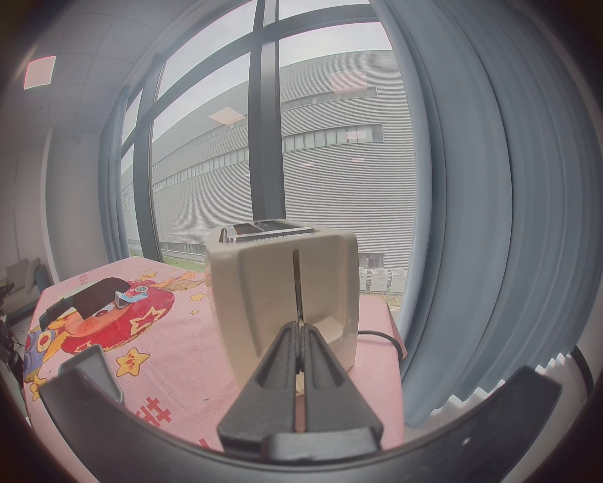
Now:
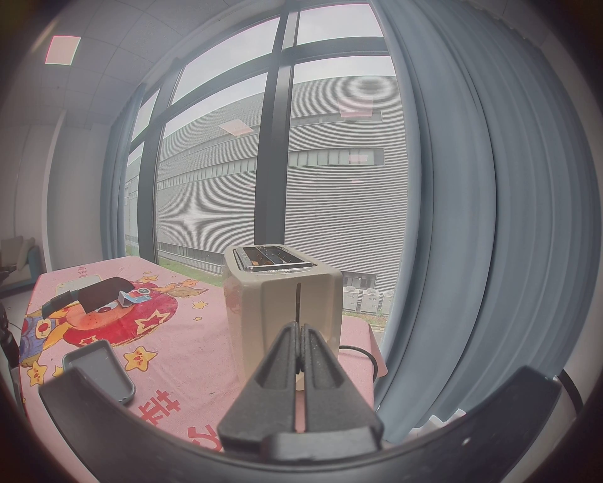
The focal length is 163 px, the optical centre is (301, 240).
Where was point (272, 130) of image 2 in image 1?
[265, 115]
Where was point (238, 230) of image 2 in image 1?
[238, 222]
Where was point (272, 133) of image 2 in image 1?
[265, 117]
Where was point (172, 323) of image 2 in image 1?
[167, 320]
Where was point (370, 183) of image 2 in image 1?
[372, 159]
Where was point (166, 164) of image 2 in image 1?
[161, 165]
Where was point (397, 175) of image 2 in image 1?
[400, 150]
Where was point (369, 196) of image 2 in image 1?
[372, 172]
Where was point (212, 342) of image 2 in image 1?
[208, 338]
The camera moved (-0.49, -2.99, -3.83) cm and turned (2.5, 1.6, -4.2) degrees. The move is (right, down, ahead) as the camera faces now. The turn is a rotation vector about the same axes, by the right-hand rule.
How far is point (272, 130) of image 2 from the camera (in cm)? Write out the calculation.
In image 1: (265, 115)
Lens distortion: too large to triangulate
Depth ≈ 64.8 cm
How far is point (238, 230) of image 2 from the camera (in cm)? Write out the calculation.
In image 1: (238, 222)
Lens distortion: small
Corrected for the turn = (238, 222) rotated by (-2.5, -1.6, 4.2) degrees = (234, 224)
Parallax in y = 224 − 230 = -6 px, too small to triangulate
Depth ≈ 83.1 cm
